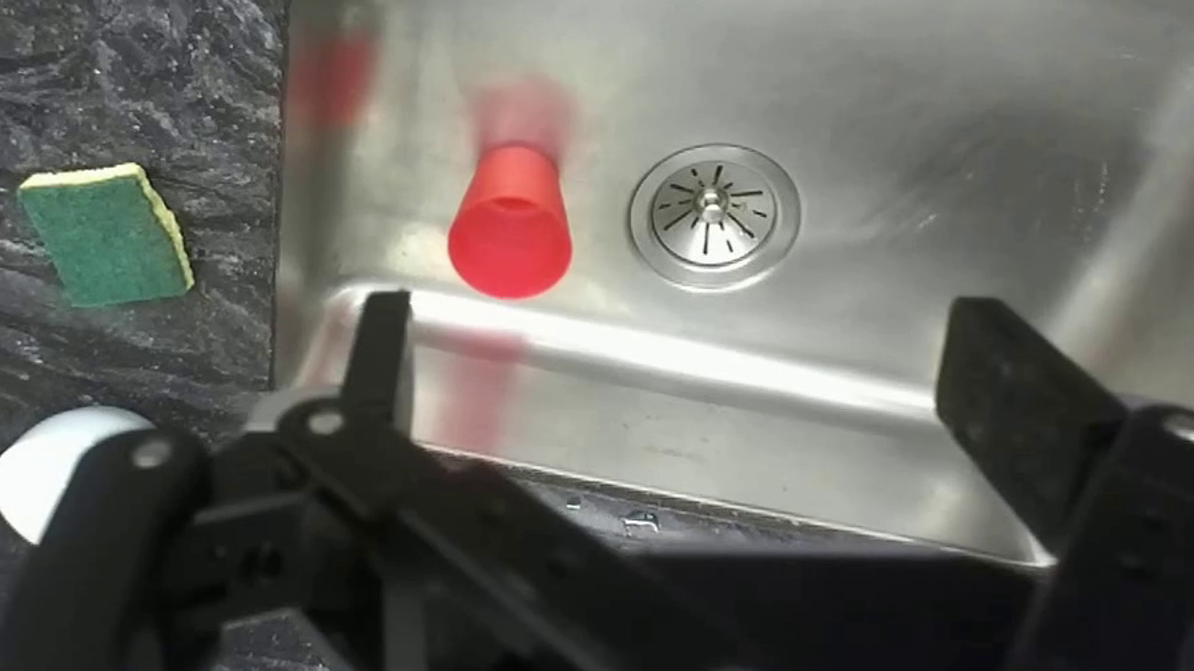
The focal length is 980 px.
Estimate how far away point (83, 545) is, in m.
0.093
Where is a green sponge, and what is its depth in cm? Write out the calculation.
Position in the image: (104, 221)
Edges: (44, 243), (177, 225)
Size in pixels = √((177 - 44)² + (243 - 225)²) = 134 px
Real size ≈ 7.5 cm
Distance = focal length · real size / size in pixels = 980 · 7.5 / 134 = 54.9 cm
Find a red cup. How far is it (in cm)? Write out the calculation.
Position in the image: (511, 248)
Edges: (491, 149), (519, 297)
Size in pixels = √((519 - 491)² + (297 - 149)²) = 151 px
Real size ≈ 9.7 cm
Distance = focal length · real size / size in pixels = 980 · 9.7 / 151 = 63.0 cm
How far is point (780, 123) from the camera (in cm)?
63.2
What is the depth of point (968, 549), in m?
0.667
